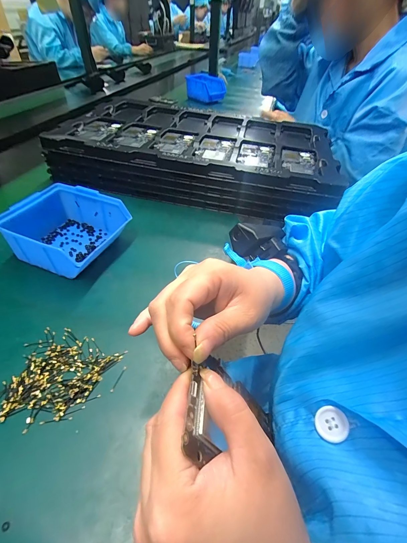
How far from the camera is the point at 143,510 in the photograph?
0.114 m

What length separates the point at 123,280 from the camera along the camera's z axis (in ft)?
1.187

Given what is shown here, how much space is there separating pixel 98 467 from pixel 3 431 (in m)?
0.092

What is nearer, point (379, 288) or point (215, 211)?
point (379, 288)

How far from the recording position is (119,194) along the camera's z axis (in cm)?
50.8

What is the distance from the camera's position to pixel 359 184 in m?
0.260

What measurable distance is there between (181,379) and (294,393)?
3.83 inches

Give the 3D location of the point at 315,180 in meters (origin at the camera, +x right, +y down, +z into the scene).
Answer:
(0.188, -0.153, 0.433)

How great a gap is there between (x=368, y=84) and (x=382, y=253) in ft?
2.148

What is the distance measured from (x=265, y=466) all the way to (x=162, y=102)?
1.172 metres

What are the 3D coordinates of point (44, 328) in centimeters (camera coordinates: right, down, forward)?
(-18.3, 6.6, 29.7)

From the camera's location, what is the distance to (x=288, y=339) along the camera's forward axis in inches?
8.71

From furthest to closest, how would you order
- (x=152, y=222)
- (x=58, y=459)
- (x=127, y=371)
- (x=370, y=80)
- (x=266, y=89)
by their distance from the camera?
(x=266, y=89) > (x=370, y=80) > (x=152, y=222) > (x=127, y=371) > (x=58, y=459)

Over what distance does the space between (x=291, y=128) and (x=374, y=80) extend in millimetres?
196

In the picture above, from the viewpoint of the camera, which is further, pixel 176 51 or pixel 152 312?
pixel 176 51

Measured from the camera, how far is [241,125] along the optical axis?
0.627 m

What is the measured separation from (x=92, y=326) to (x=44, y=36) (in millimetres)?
1842

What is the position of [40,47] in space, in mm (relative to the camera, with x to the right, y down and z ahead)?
(-882, -1210, 1391)

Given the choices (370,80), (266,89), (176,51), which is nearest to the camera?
(370,80)

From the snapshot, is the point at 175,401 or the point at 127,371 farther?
the point at 127,371

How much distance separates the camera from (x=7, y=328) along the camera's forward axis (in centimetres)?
29.7

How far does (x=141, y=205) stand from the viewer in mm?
492

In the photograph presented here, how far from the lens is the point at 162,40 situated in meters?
2.045
